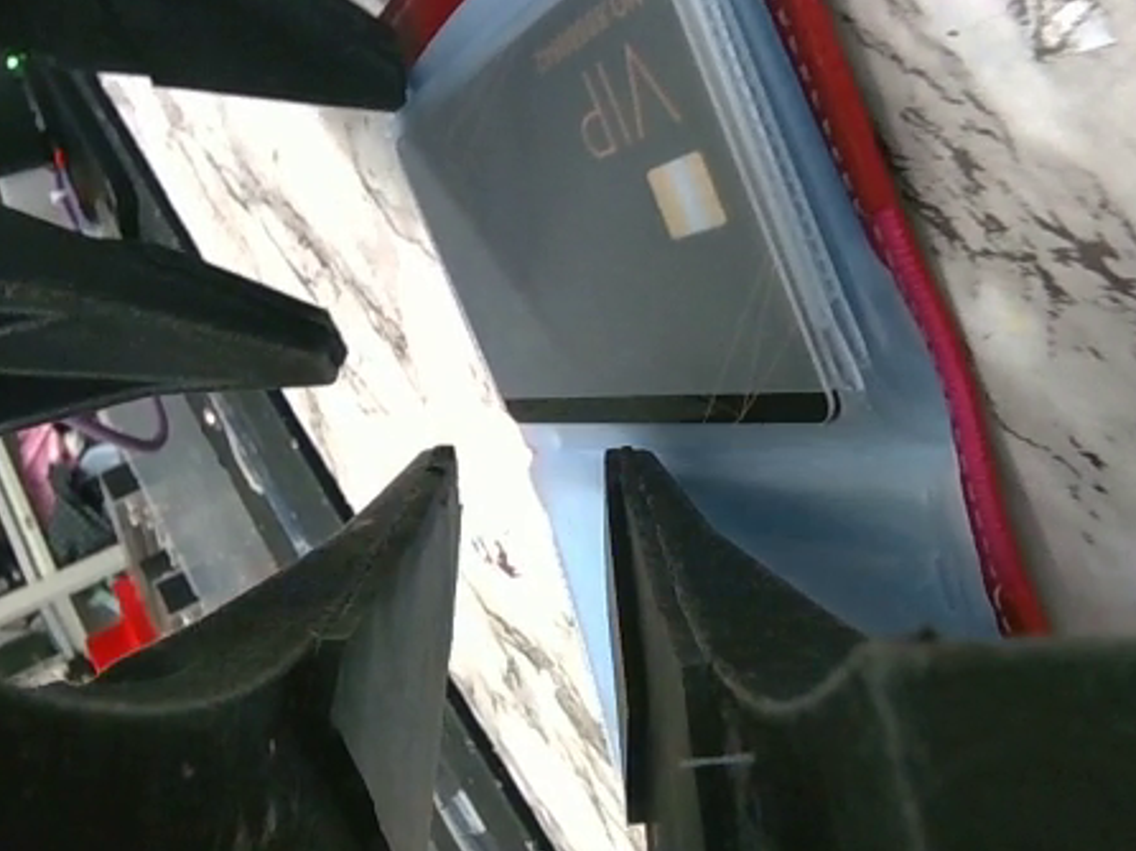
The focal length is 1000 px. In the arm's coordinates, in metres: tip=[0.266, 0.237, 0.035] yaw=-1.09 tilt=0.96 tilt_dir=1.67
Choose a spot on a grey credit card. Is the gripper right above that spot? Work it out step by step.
Grey credit card: at (594, 222)
Where the gripper would land: (622, 427)
Gap right in the picture: about -0.004 m
Gap up in the picture: about 0.035 m
Picture right, in the arm's axes = (cos(yaw), sin(yaw)) = (cos(-1.09), sin(-1.09)) = (0.462, -0.887)
Picture up, in the arm's axes = (-sin(yaw), cos(yaw)) = (0.887, 0.462)
Move = gap right * picture right + gap up * picture up = -0.004 * (0.462, -0.887) + 0.035 * (0.887, 0.462) = (0.029, 0.020) m
Target = tip + move = (0.266, 0.237) + (0.029, 0.020) = (0.295, 0.257) m
Distance to move = sqrt(0.029^2 + 0.020^2) = 0.035 m
Lined up (within 0.02 m)? 0.035 >= 0.02, so no
